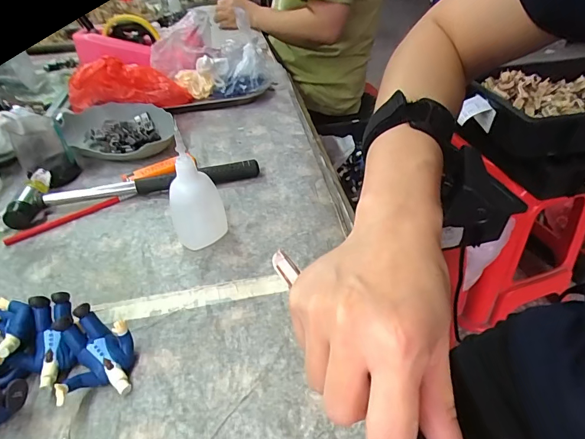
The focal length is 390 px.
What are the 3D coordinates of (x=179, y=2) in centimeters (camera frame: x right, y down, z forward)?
(-41.1, -78.8, 142.4)

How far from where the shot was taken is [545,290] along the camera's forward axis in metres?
1.138

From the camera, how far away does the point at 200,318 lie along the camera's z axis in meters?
0.286

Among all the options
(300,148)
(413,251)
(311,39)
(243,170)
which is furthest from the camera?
(311,39)

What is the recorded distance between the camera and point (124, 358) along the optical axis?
254 mm

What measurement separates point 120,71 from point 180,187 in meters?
0.326

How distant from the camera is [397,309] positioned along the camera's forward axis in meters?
0.160

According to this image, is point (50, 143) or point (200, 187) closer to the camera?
point (200, 187)

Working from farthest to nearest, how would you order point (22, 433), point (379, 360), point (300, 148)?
point (300, 148), point (22, 433), point (379, 360)

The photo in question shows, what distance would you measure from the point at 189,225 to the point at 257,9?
0.851m

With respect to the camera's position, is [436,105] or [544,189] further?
[544,189]

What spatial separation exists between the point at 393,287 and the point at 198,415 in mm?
143

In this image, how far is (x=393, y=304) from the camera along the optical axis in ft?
0.532

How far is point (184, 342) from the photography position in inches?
10.67

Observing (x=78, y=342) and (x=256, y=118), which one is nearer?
(x=78, y=342)

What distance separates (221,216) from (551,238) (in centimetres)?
144.0

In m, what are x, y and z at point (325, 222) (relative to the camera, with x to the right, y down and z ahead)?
(0.031, 0.002, 0.364)

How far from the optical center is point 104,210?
0.407m

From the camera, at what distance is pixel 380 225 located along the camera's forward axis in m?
0.205

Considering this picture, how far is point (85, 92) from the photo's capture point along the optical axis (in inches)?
21.89

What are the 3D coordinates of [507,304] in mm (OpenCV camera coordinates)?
(612, 243, 1117)

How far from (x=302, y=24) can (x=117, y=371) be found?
959 mm

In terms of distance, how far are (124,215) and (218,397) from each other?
233 mm
